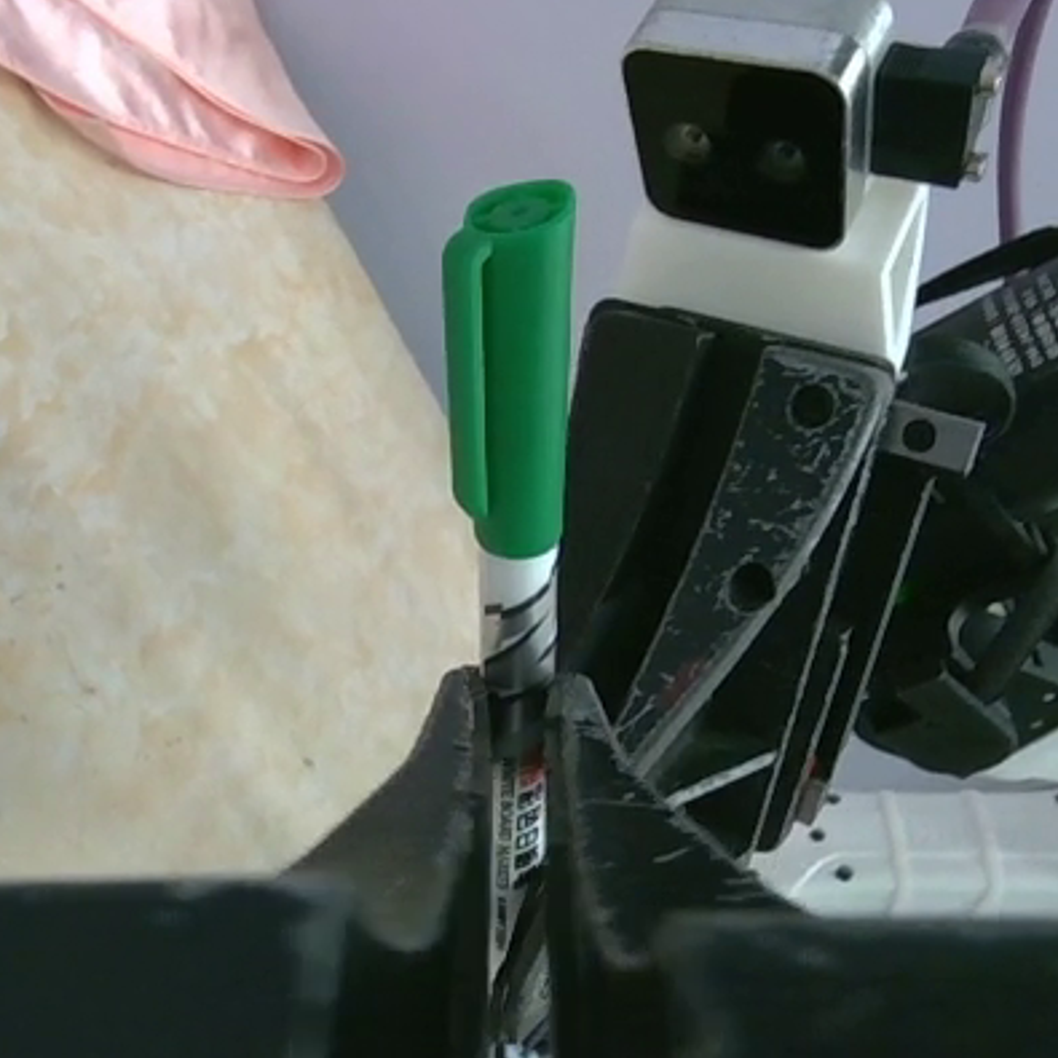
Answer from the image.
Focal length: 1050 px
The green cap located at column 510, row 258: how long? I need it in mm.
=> 42 mm
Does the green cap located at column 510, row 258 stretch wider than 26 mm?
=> nope
